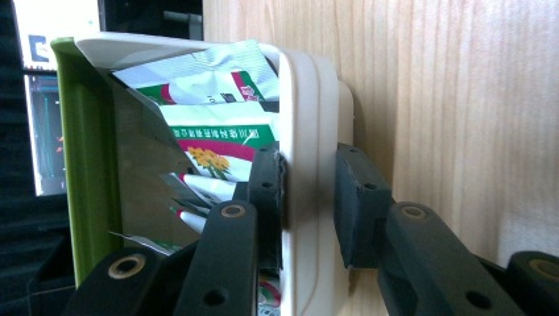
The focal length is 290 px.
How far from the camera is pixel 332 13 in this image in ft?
0.535

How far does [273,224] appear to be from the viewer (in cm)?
7.5

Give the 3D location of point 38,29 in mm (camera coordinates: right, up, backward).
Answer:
(-1099, 589, -1298)

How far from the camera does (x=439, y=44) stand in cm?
10.8

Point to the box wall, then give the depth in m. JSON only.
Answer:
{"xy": [306, 132], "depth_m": 0.084}

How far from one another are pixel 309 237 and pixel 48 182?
1742mm

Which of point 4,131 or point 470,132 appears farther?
point 4,131

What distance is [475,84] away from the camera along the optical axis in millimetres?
97

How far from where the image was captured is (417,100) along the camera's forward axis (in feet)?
0.387

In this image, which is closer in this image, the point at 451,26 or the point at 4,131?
the point at 451,26

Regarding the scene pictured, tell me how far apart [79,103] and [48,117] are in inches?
63.76

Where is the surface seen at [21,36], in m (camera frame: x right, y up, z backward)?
(-1.150, 0.546, -1.270)

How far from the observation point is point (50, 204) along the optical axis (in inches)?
55.77

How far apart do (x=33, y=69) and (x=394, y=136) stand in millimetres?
1721

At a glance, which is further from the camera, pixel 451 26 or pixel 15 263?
pixel 15 263

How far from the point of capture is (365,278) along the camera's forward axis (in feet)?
0.499

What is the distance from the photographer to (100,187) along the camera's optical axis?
131 millimetres

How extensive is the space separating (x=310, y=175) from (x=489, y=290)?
5.0 centimetres
